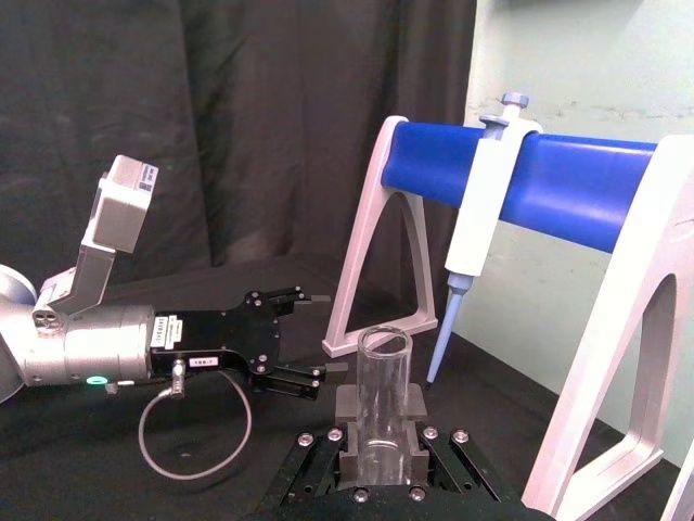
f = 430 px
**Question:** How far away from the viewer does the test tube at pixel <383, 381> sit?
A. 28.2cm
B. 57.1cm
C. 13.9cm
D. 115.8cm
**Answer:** C. 13.9cm

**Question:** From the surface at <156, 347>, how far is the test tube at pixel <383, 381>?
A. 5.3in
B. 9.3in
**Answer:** B. 9.3in

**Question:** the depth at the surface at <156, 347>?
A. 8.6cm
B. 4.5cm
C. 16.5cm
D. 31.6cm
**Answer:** D. 31.6cm

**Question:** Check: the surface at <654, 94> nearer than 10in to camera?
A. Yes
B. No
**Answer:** B. No

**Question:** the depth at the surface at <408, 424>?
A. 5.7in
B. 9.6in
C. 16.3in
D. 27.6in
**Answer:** A. 5.7in

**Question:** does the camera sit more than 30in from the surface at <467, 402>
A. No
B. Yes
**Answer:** A. No

